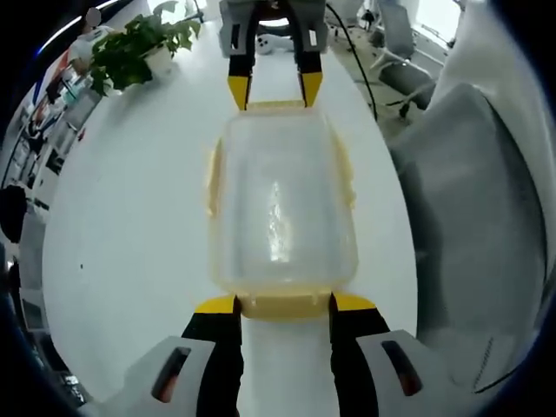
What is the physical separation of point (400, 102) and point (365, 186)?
1083 mm

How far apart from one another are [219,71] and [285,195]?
0.396 metres

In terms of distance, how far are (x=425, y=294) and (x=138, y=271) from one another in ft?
1.306

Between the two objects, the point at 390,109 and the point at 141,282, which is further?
the point at 390,109

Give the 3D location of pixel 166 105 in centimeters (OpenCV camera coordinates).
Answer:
(-27.0, -24.0, 31.4)

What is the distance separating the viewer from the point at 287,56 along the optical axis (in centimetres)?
35.6

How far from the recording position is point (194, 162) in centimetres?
24.5

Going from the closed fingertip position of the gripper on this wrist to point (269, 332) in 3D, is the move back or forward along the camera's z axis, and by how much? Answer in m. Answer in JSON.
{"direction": "forward", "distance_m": 0.041}

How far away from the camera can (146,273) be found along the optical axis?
19.0 cm

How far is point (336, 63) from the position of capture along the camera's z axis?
33.6 cm

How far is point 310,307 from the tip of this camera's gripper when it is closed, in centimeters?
3.0

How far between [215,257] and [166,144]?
0.227m

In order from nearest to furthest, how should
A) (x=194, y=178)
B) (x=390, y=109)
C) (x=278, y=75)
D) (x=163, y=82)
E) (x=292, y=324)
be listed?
(x=292, y=324) < (x=194, y=178) < (x=278, y=75) < (x=163, y=82) < (x=390, y=109)

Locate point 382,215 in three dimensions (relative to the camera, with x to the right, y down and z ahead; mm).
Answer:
(123, 8, 204)

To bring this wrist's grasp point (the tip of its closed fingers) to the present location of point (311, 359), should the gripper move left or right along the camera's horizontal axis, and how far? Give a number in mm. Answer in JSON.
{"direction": "right", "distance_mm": 34}

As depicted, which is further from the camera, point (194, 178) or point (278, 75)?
point (278, 75)

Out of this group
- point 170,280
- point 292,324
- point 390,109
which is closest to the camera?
point 292,324

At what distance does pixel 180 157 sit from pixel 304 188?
0.660 ft

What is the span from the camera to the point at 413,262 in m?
0.181

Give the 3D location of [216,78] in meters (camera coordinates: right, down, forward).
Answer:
(-0.155, -0.305, 0.332)

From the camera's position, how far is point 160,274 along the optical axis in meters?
0.190

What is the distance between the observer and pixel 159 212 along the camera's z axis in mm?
220

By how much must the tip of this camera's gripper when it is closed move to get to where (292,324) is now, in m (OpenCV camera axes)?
(0.012, 0.071, 0.043)

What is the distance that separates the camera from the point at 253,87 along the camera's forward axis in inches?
11.93

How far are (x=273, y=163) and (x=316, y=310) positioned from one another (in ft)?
0.528

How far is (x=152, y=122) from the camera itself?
0.296 meters
